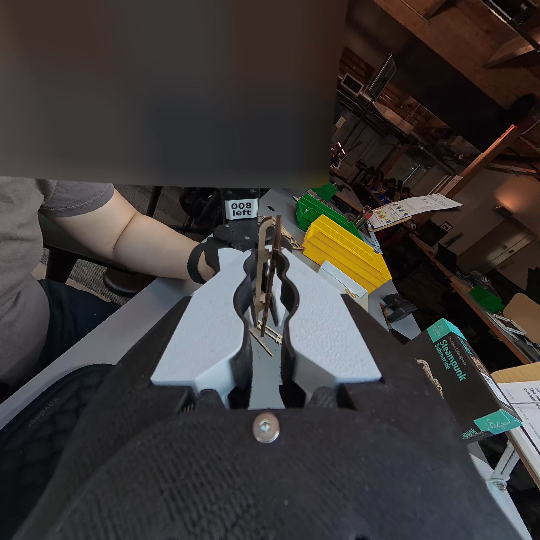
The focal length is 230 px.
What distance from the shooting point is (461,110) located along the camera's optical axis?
13.228 feet

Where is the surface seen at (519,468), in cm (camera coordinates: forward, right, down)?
(147.0, 161.8, 128.5)

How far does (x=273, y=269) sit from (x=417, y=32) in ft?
18.359

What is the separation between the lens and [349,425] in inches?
1.99

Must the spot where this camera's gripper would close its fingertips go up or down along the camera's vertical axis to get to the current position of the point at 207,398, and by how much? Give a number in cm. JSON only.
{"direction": "down", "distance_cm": 4.6}

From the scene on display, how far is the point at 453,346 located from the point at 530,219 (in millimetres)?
7155

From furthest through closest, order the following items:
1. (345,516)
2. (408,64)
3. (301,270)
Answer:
(408,64) → (301,270) → (345,516)

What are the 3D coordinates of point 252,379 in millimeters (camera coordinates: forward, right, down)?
(331, -26, 161)

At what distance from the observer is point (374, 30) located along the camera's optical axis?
380.3 centimetres

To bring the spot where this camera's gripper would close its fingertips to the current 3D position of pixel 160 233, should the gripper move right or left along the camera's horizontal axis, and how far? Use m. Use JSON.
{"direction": "left", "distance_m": 0.188}

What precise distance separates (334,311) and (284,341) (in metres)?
0.024

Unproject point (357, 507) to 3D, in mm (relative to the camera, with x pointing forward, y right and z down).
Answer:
(40, 15, 42)

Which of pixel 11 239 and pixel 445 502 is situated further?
pixel 11 239

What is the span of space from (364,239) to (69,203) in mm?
1454

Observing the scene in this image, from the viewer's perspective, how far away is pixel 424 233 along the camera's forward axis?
4557 mm

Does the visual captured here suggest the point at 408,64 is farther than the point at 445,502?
Yes

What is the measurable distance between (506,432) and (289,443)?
510mm

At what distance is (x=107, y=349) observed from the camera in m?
0.271

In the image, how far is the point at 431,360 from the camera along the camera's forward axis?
0.421m

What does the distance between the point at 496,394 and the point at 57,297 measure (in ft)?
2.315

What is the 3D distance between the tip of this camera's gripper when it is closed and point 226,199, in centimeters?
13.4

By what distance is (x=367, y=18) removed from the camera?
12.338ft

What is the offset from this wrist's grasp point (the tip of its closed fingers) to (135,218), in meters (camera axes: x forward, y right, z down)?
(0.250, -0.237, -0.079)

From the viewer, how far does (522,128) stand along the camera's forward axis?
12.974 feet

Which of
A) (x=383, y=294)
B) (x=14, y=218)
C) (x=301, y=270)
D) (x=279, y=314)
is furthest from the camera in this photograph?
(x=383, y=294)

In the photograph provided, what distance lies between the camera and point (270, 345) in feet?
1.323
